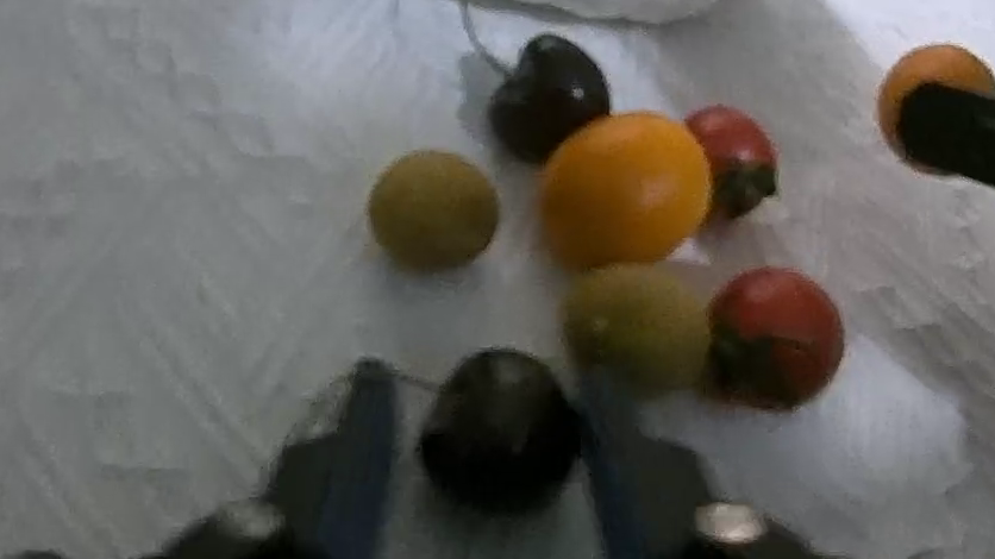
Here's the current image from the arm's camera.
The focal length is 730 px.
Question: In the real world, how wide is the dark plum-like fruit at (502, 431) (metres)? Digits only.
Answer: 0.025

